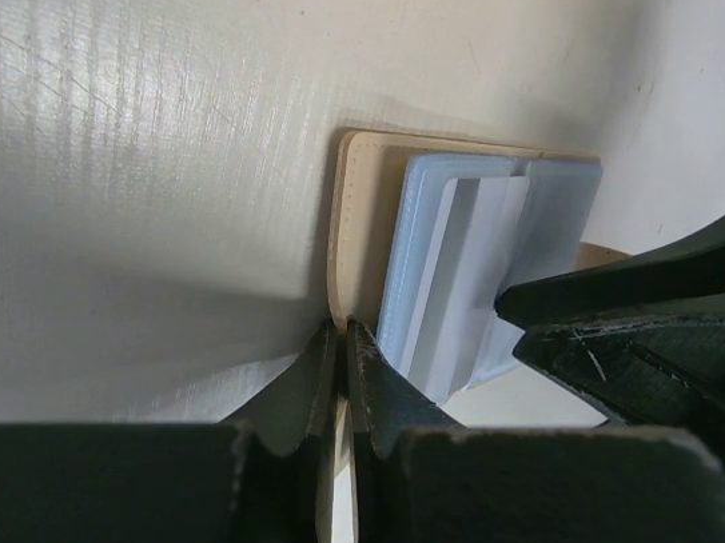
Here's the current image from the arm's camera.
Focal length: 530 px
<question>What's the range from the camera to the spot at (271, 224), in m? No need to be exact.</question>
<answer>I'd say 0.12 metres.</answer>
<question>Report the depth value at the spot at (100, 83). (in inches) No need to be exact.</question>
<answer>The spot at (100, 83) sits about 3 inches away.</answer>
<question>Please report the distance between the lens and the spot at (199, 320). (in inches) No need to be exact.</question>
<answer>Approximately 5 inches.</answer>
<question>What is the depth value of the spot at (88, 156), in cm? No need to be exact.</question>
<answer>Somewhere near 9 centimetres.</answer>
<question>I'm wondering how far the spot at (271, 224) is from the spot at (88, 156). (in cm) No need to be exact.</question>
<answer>Straight line: 4 centimetres.</answer>
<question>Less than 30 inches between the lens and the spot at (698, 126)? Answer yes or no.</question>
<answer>yes</answer>
